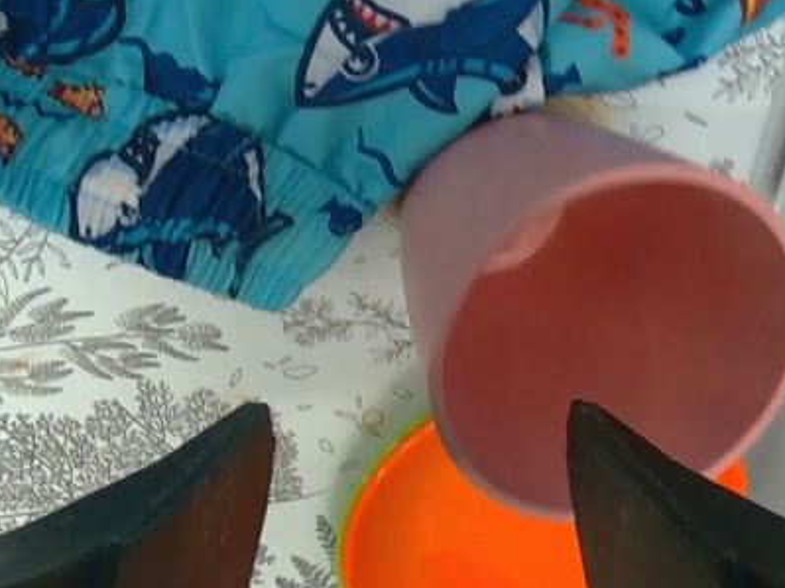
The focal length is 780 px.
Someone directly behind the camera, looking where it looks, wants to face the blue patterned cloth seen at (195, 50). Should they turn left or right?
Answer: left
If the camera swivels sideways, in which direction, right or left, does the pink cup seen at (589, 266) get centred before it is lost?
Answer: right
